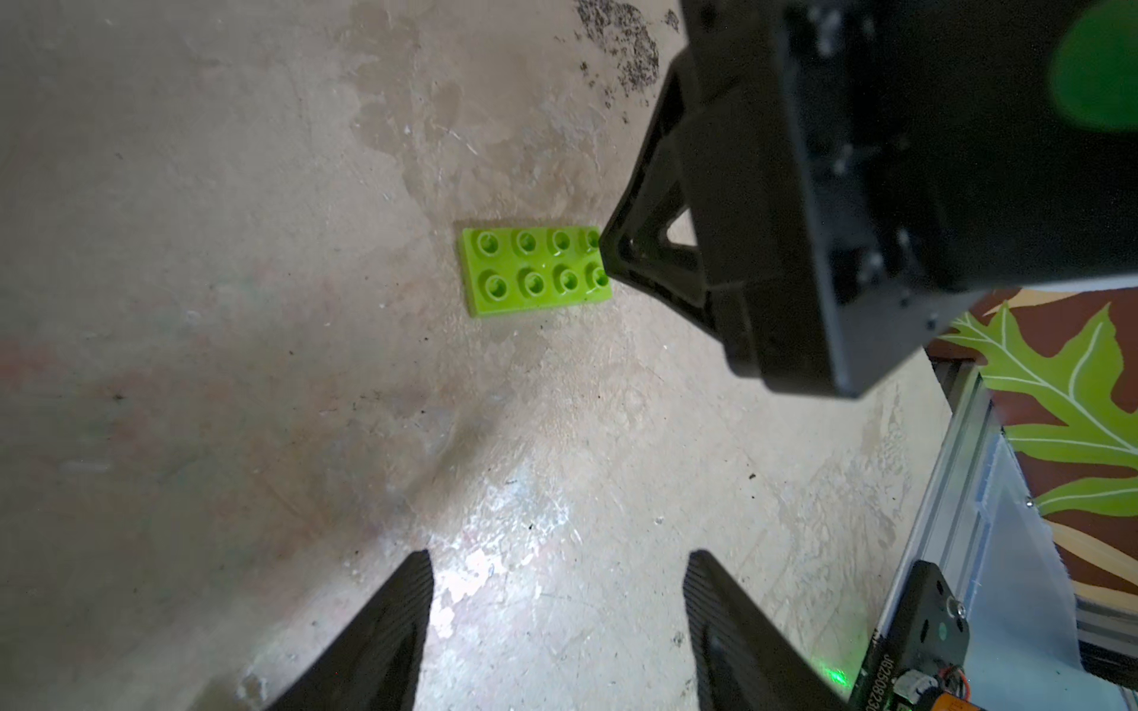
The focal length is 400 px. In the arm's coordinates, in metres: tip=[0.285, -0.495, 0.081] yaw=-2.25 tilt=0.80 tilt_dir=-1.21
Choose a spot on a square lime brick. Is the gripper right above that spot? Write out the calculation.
Square lime brick: pixel (535, 268)
Spot straight below the gripper: (486, 523)
Gap right in the image ≈ 0.014 m
Gap up in the image ≈ 0.095 m
Image right, in the arm's axes = (cos(yaw), sin(yaw)) = (cos(-2.25), sin(-2.25)) = (-0.628, -0.778)
Image up, in the arm's axes = (-sin(yaw), cos(yaw)) = (0.778, -0.628)
Move = gap right * image right + gap up * image up = 0.014 * (-0.628, -0.778) + 0.095 * (0.778, -0.628) = (0.065, -0.071) m
New position = tip + move = (0.285, -0.495) + (0.065, -0.071) = (0.350, -0.566) m
Length of the move = sqrt(0.065^2 + (-0.071)^2) = 0.096 m
Lined up (within 0.02 m)? 0.096 >= 0.02, so no
